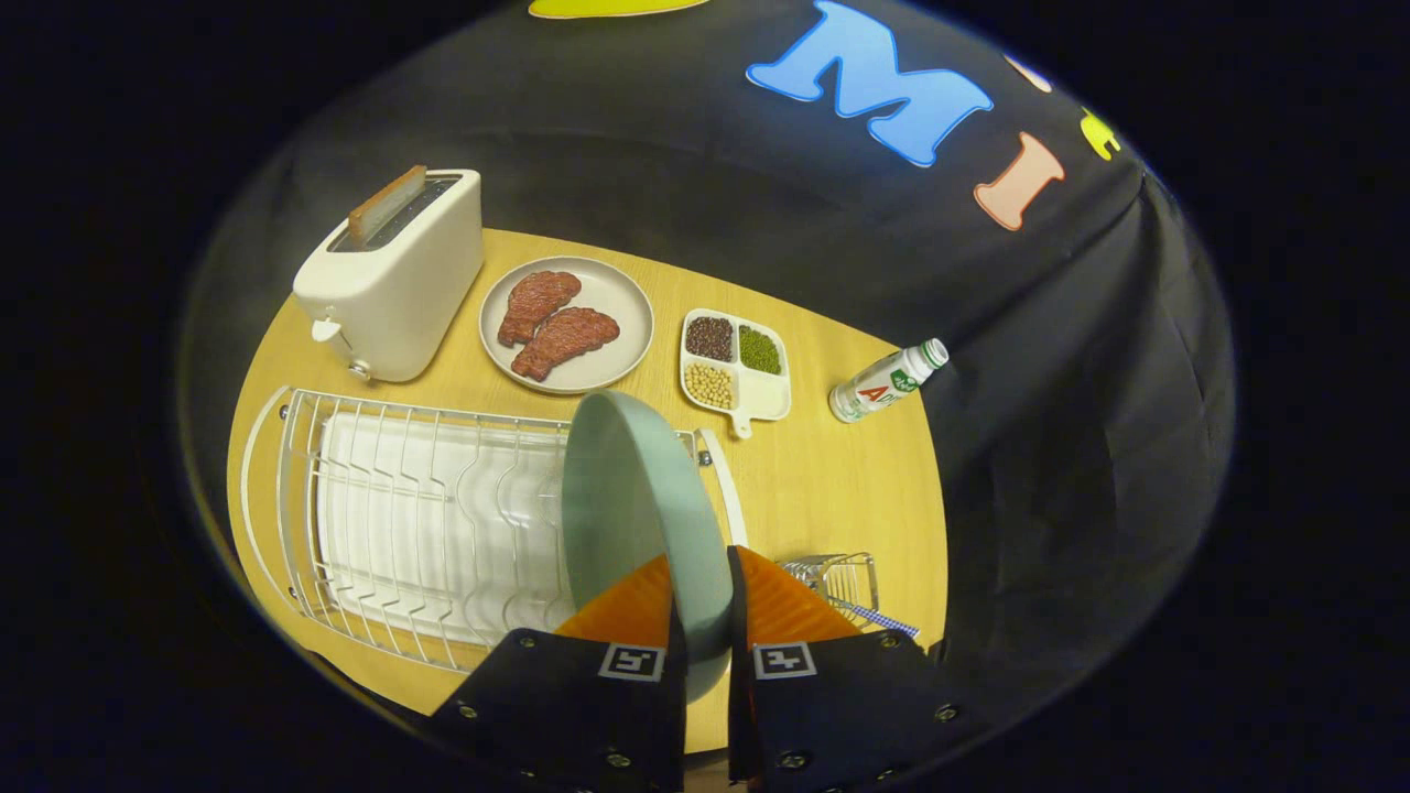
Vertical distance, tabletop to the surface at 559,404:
0 cm
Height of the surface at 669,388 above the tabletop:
0 cm
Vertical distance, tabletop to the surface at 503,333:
2 cm
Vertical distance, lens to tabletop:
35 cm
